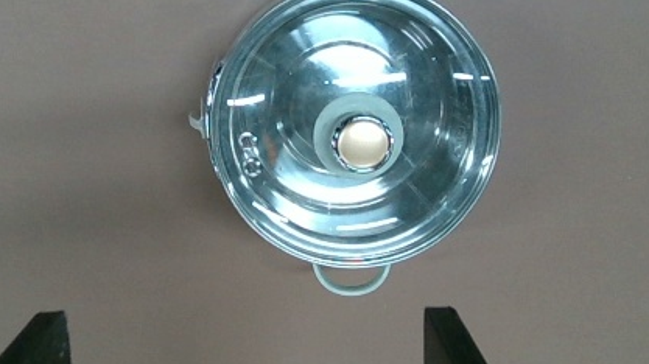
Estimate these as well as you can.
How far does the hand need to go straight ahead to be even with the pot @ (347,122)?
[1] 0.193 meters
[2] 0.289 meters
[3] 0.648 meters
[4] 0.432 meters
2
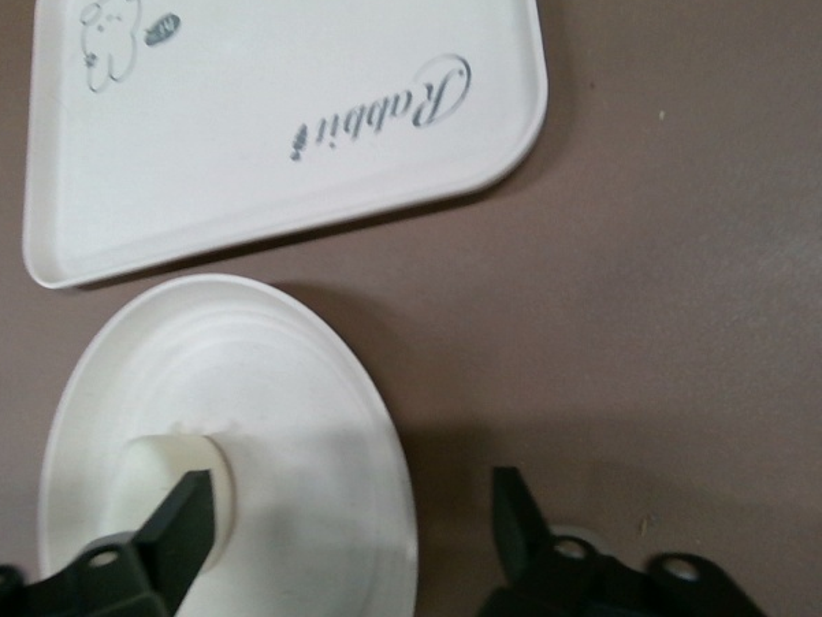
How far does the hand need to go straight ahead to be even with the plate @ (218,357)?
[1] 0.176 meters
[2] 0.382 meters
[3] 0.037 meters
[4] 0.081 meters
4
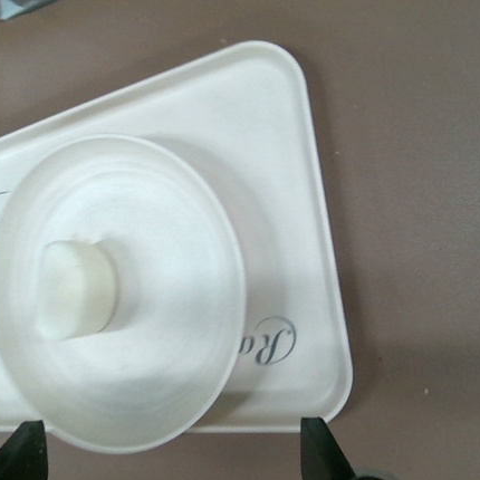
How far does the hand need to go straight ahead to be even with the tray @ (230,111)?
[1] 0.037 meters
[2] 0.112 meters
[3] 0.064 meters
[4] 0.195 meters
2
